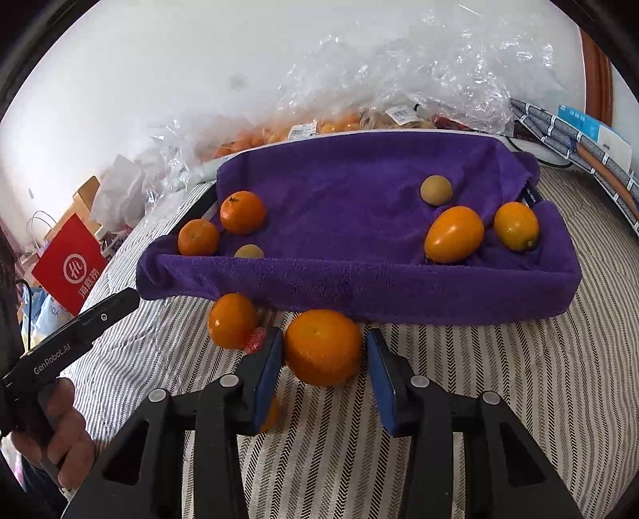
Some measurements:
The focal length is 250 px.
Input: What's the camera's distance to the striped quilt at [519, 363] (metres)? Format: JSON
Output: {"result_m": 0.097}
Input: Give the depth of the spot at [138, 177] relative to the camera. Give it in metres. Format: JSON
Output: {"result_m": 0.436}
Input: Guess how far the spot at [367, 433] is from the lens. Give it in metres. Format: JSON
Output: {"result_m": 0.100}
